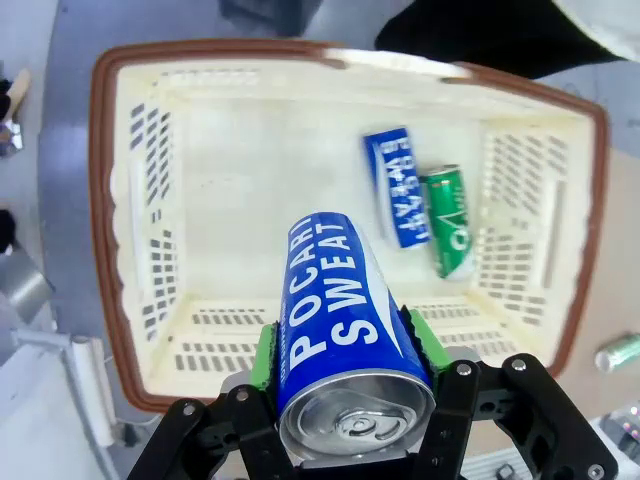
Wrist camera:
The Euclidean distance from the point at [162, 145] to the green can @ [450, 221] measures 31 centimetres.
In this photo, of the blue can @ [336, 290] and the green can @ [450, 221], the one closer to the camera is the blue can.
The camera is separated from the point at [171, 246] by 35 centimetres.
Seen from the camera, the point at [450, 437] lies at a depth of 8 centimetres.
